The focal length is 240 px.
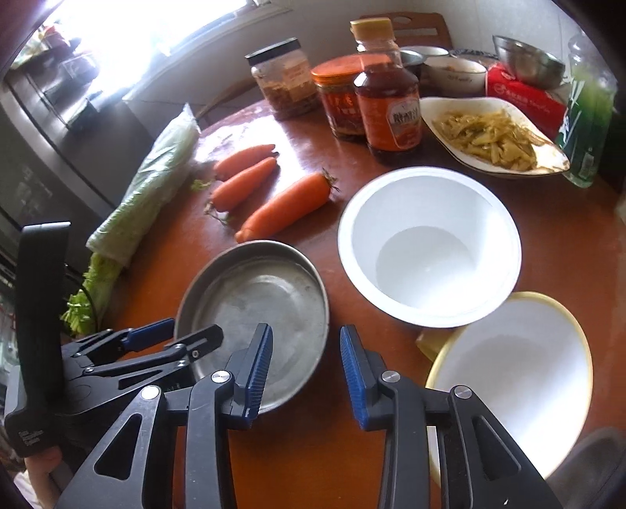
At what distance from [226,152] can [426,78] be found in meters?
0.375

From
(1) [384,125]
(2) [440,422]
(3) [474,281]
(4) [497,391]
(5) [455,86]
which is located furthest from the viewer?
(5) [455,86]

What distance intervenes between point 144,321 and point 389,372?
0.279 metres

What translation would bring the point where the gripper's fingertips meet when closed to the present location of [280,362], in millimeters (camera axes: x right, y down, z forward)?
(-22, 32, 35)

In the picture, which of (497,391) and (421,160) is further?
(421,160)

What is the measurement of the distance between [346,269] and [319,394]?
0.088m

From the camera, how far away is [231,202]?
0.255 m

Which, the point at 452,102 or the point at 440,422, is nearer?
the point at 440,422

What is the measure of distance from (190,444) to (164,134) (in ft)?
1.559

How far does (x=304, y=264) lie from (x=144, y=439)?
0.499 ft

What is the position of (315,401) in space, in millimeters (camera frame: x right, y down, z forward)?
(4, 90, 145)

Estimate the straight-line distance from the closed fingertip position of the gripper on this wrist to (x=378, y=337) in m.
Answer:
0.053

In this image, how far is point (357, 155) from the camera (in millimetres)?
253

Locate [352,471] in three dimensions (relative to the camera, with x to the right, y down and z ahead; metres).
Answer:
(0.028, 0.130, 0.112)

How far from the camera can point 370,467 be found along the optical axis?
0.363ft

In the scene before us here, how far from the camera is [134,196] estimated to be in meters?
0.273

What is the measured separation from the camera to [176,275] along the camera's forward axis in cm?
25.2

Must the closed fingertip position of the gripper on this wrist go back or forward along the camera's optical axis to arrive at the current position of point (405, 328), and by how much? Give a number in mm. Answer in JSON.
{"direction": "forward", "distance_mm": 21}

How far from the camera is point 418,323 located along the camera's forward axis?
9.9 cm

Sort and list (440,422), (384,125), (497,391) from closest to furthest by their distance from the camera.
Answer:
1. (440,422)
2. (497,391)
3. (384,125)

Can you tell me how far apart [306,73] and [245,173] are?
224mm

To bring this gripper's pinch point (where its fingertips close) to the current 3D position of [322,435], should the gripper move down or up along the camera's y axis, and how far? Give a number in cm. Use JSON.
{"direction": "down", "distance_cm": 7.4}

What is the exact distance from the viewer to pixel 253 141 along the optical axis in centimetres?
35.7

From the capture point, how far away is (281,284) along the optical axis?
0.197 m

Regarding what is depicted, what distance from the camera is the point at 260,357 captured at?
0.095 meters

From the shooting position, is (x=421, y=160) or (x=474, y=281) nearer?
(x=474, y=281)

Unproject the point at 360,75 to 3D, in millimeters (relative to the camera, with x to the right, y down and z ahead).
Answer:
(47, -175, 165)
